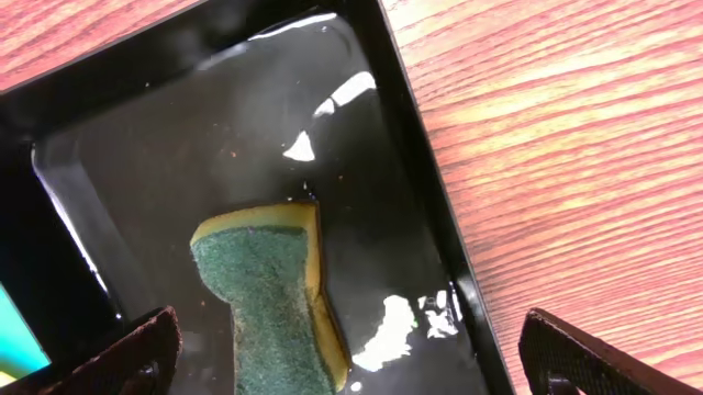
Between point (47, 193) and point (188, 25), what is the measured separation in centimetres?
12.2

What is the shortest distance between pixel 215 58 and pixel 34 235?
0.400ft

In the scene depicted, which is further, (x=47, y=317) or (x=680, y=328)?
(x=680, y=328)

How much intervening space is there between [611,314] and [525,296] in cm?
4.8

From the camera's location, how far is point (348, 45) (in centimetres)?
16.1

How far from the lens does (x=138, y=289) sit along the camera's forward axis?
190 mm

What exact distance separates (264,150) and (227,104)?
0.03 m

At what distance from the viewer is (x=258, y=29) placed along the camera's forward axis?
0.16 m

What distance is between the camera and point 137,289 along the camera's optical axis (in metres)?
0.19

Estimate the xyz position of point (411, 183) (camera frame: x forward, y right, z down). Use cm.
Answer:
(17.3, 3.1, -0.6)

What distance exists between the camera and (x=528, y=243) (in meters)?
0.18

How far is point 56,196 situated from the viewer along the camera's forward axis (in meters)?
0.18

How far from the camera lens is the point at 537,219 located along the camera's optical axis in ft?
0.59

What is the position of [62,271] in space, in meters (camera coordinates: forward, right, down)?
(0.176, -0.143, 0.038)

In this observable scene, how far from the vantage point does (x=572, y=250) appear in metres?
0.18

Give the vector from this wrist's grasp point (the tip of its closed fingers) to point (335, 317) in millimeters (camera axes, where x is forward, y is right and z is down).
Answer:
(96, -7, 30)

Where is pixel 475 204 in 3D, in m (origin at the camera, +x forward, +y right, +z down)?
(0.178, 0.063, 0.004)

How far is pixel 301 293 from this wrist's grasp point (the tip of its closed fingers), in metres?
0.07

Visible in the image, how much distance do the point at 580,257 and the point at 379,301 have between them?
0.349ft

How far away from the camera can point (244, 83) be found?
166 mm

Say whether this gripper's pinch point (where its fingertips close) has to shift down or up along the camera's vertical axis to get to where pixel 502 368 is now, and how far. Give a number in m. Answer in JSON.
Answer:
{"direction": "down", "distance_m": 0.041}

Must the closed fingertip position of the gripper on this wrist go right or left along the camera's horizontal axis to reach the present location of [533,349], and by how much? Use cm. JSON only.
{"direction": "right", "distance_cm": 4.7}

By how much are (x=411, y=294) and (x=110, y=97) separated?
17.5 cm
